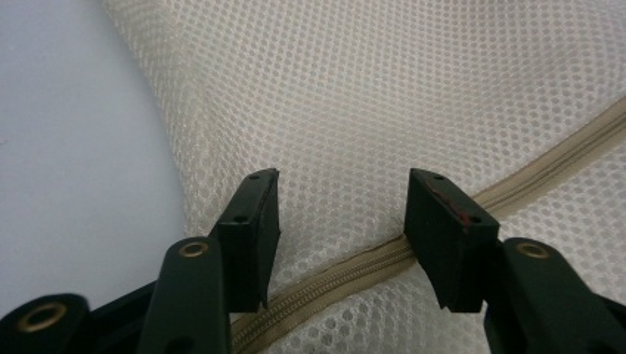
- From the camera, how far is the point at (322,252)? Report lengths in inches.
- 3.9 in
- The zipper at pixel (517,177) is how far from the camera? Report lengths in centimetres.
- 12.2 cm
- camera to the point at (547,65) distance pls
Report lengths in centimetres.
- 15.2 cm
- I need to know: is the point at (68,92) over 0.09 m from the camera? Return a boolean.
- True
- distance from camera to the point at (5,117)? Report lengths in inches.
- 5.2 in
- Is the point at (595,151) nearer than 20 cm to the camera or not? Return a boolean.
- True
